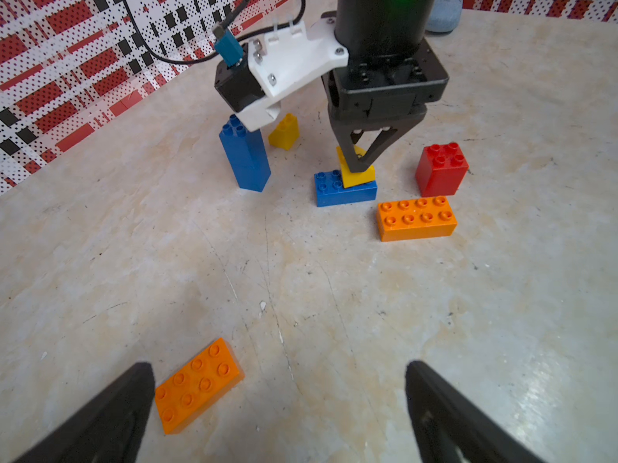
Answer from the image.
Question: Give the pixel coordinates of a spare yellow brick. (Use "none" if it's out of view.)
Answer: x=285, y=132

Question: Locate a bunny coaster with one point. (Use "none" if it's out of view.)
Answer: none

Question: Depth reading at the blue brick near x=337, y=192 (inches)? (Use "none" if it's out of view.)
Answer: 10.9

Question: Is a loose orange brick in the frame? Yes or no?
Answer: yes

